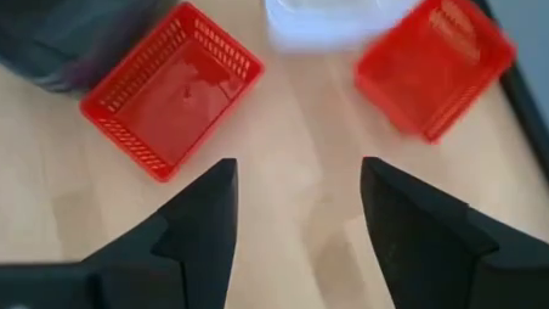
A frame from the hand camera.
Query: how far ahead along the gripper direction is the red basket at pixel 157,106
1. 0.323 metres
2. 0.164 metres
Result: 1
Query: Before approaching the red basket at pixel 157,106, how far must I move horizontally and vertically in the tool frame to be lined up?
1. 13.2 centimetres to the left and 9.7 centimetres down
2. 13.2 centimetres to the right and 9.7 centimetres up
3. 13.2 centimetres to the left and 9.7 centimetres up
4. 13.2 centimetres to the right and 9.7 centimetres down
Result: 1
